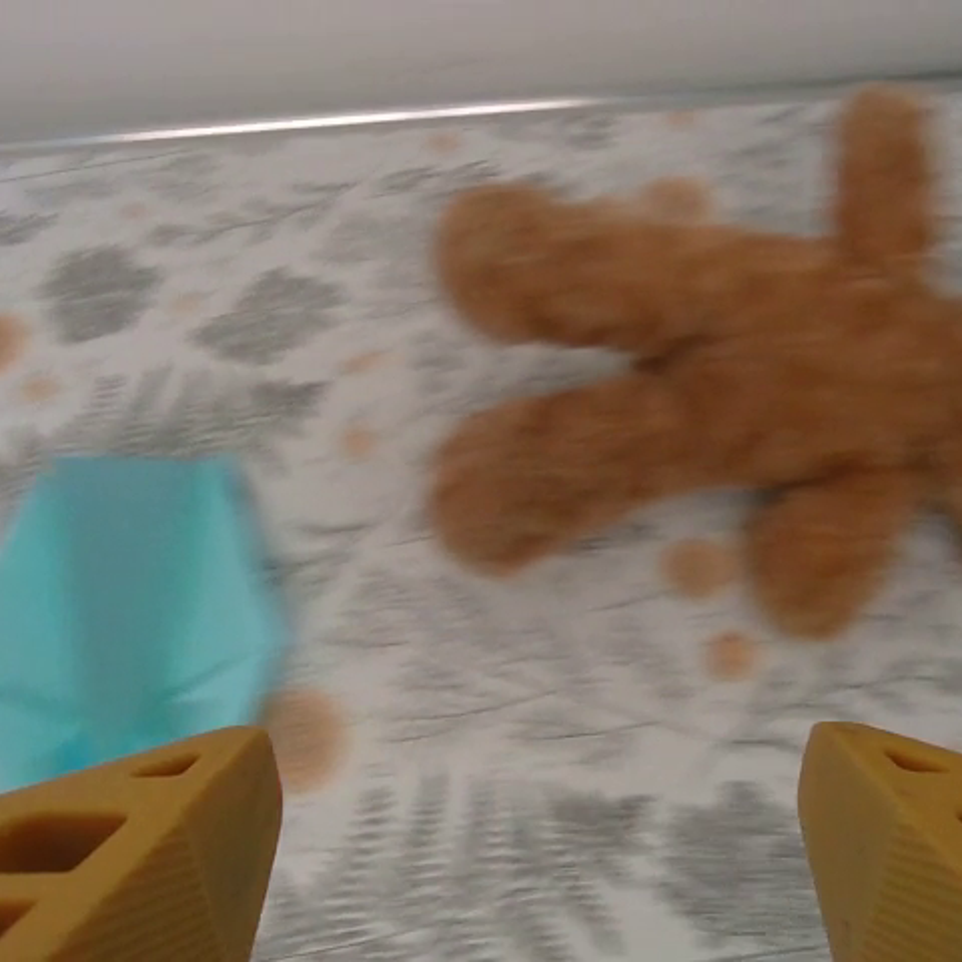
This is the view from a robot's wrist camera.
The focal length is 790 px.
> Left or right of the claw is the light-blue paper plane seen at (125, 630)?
left
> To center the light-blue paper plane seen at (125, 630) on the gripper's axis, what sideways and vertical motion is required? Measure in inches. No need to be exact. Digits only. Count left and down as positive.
(6, 4)
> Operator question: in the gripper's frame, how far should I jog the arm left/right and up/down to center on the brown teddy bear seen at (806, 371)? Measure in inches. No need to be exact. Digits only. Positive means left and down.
(-4, 1)
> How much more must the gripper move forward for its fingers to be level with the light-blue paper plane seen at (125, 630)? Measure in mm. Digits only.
174
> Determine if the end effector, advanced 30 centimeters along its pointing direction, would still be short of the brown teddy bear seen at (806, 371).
nope
